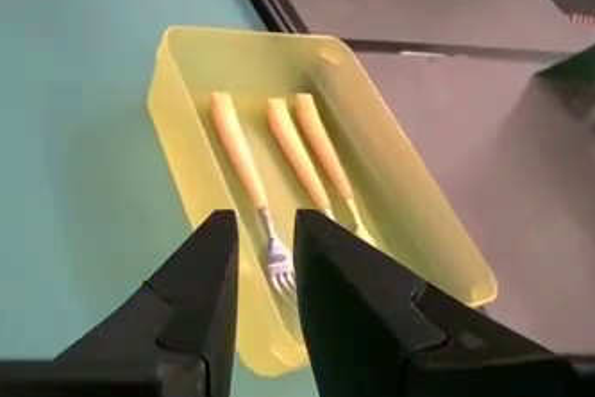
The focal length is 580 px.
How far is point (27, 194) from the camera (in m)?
0.38
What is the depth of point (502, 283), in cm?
184.0
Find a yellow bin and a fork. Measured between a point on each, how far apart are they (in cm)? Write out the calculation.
Yellow bin: pixel (251, 65), depth ≈ 49.3 cm
Fork: pixel (279, 260), depth ≈ 42.1 cm
Offset across the image ≈ 15.1 cm
Depth offset = 49.3 - 42.1 = 7.2 cm
Distance = √(offset across the image² + depth offset²) = √(15.1² + 7.2²) = 16.7 cm
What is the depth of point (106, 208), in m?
0.39
